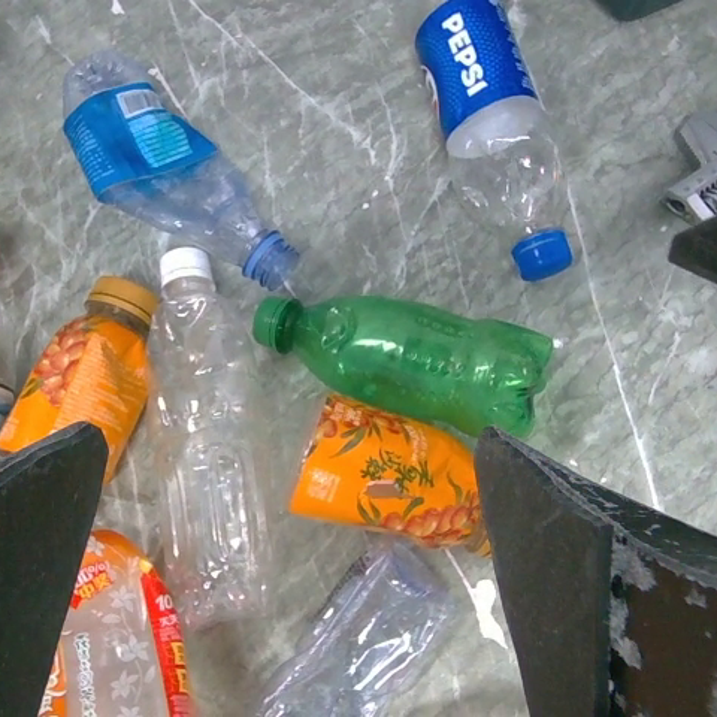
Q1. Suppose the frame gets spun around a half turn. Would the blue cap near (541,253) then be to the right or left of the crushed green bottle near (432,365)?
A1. Left

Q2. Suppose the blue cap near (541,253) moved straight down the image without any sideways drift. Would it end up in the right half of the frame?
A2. Yes

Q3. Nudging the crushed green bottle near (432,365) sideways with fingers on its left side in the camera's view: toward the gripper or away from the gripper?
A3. Away from the gripper

